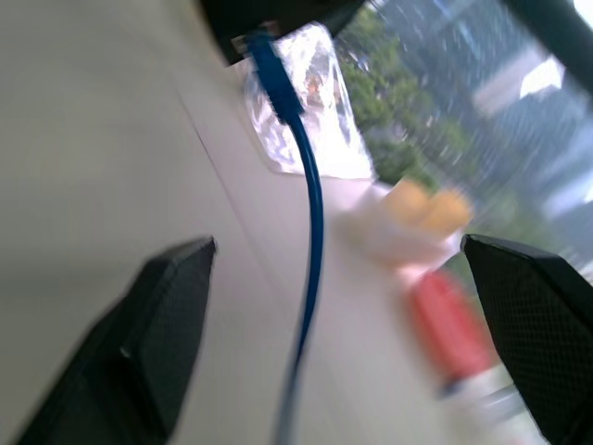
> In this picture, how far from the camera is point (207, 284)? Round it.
Its depth is about 9 centimetres.
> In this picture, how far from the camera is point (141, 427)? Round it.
Its depth is about 6 centimetres.
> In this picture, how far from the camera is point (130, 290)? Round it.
Its depth is about 7 centimetres.
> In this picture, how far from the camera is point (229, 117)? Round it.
Its depth is about 41 centimetres.
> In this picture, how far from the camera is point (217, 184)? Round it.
Its depth is about 34 centimetres.
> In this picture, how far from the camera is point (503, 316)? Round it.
Its depth is about 8 centimetres.
